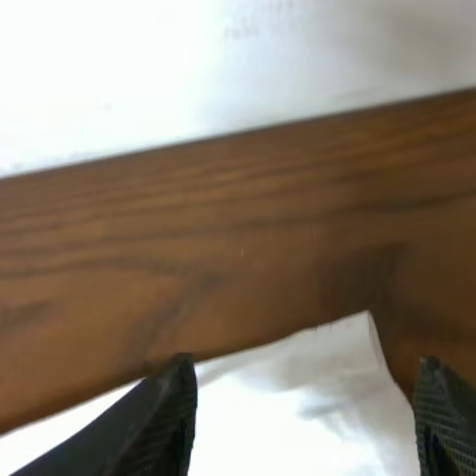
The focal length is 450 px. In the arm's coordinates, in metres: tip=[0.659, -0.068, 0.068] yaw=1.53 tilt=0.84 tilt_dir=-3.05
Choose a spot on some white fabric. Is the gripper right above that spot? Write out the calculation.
White fabric: pixel (305, 413)
Going straight down, the gripper lands at: (333, 400)
Offset right in the picture ~ -0.010 m
Offset up in the picture ~ -0.004 m
Picture right, in the arm's axes = (cos(yaw), sin(yaw)) = (cos(1.53), sin(1.53)) = (0.041, 0.999)
Picture up, in the arm's axes = (-sin(yaw), cos(yaw)) = (-0.999, 0.041)
Move = offset right * picture right + offset up * picture up = -0.010 * (0.041, 0.999) + (-0.004) * (-0.999, 0.041) = (0.004, -0.010) m
Target = tip + move = (0.659, -0.068) + (0.004, -0.010) = (0.663, -0.078) m
Distance to move = sqrt(0.004**2 + (-0.010)**2) = 0.011 m
Lined up (within 0.02 m)? 0.011 < 0.02, so yes
